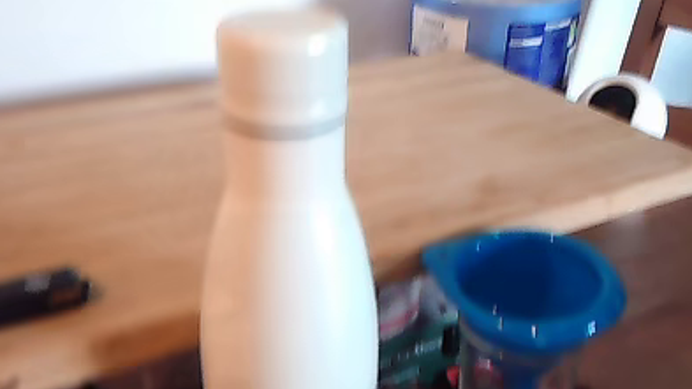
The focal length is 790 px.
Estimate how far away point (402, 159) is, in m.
0.499
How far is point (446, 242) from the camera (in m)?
0.408
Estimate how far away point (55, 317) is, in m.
0.328
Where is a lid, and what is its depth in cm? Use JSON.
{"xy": [282, 58], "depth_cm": 24.3}
